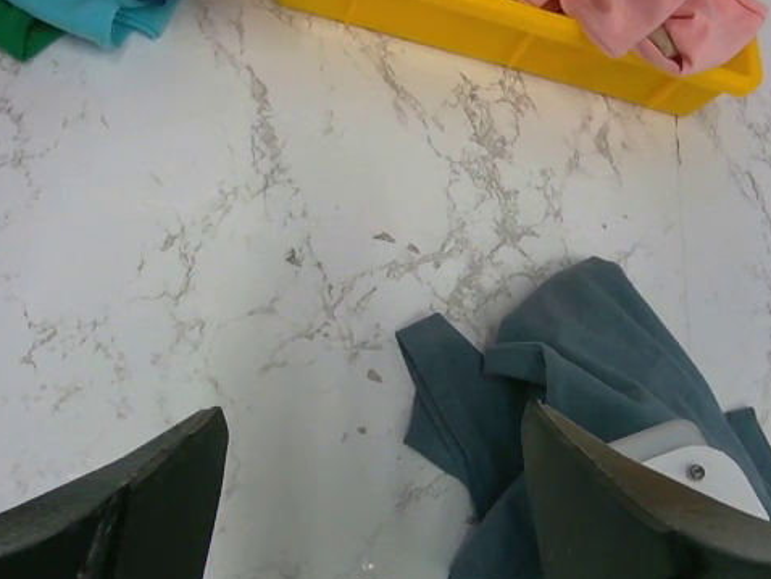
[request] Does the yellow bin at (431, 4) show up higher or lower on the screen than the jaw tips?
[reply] Higher
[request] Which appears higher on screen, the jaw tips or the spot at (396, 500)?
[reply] The jaw tips
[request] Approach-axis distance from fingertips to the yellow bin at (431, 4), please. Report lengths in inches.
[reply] About 13.8 inches
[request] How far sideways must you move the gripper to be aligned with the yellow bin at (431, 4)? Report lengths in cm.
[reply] Right 3.7 centimeters
